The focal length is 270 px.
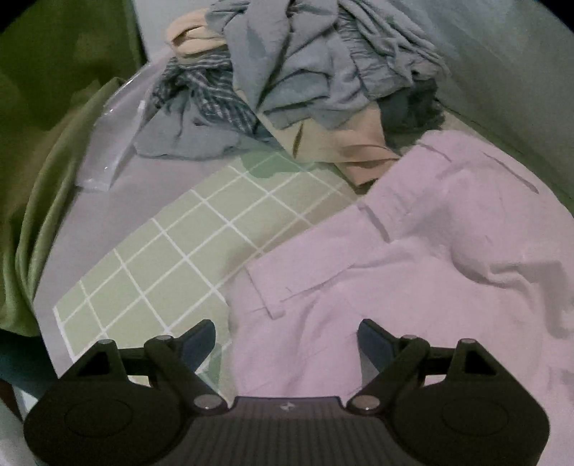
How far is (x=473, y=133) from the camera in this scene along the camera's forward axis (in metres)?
0.327

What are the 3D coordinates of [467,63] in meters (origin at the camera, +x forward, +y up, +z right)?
(0.263, 0.313, 0.286)

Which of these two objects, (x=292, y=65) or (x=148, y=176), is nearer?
(x=292, y=65)

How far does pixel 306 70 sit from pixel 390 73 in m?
0.095

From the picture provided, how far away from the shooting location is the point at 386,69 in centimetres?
20.5

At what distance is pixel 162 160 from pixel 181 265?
0.494 ft

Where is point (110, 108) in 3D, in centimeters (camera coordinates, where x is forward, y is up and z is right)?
(27.5, 21.8, -25.4)

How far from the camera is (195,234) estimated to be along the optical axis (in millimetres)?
217

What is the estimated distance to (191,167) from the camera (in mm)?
262

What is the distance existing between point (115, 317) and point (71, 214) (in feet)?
0.531

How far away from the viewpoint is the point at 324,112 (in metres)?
0.217

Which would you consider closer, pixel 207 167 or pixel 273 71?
pixel 273 71

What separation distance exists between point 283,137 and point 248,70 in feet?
0.260

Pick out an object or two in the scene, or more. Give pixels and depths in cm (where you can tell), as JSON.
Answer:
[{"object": "green checked sheet", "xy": [187, 244], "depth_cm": 21.3}, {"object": "green curtain", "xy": [47, 143]}]

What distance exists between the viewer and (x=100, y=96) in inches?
10.26

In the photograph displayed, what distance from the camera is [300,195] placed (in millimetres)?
239

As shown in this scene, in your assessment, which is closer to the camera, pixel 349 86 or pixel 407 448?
pixel 407 448

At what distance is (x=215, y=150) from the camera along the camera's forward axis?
0.261 metres
